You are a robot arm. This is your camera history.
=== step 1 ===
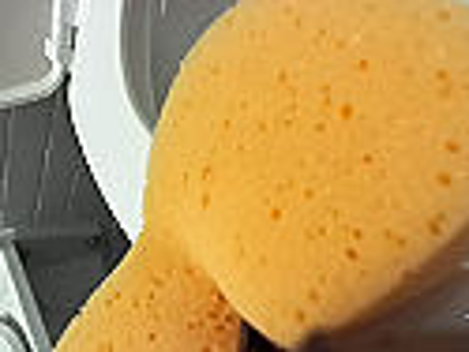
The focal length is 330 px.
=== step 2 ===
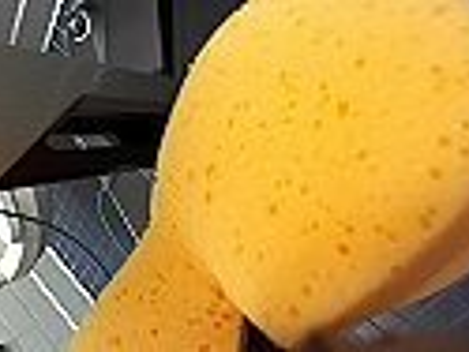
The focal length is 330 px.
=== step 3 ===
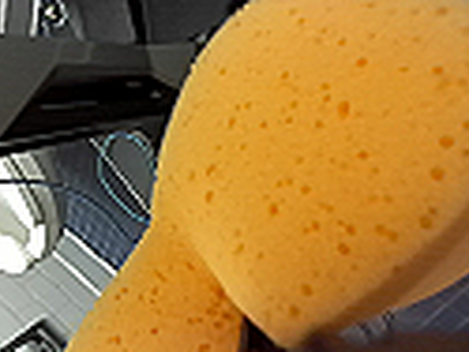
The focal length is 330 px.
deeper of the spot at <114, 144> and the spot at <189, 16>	spot at <114, 144>
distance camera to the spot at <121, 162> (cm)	62
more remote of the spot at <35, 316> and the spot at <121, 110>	spot at <35, 316>
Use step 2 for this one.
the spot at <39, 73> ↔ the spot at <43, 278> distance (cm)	122
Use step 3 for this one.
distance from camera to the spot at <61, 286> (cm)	119
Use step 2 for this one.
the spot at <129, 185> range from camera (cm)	55
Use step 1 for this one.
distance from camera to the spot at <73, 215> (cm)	91
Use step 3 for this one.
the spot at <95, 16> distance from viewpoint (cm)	59
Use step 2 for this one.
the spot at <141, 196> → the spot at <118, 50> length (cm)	25
